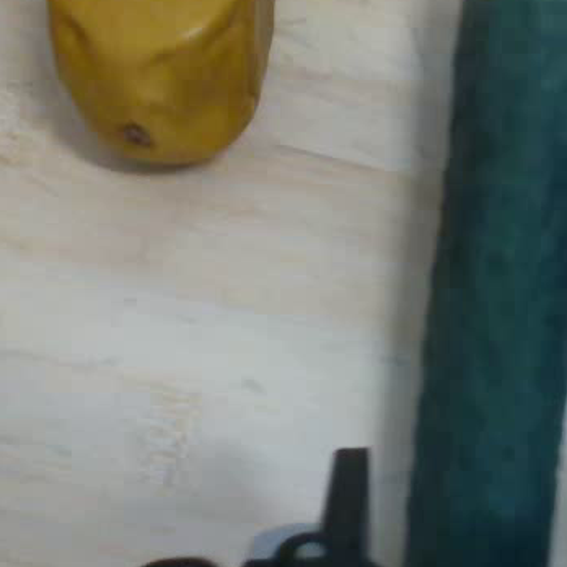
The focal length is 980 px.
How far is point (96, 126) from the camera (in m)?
0.235
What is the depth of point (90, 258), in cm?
25.1
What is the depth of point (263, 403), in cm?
24.9
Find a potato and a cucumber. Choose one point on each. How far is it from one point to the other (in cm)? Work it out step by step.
Potato: pixel (162, 56), depth: about 21.7 cm
Cucumber: pixel (517, 302), depth: about 22.8 cm
Difference across the image: about 9.5 cm
Depth difference = 22.8 - 21.7 = 1.1 cm
Straight-line distance = sqrt(difference across the image^2 + depth difference^2) = sqrt(9.5^2 + 1.1^2) = 9.6 cm
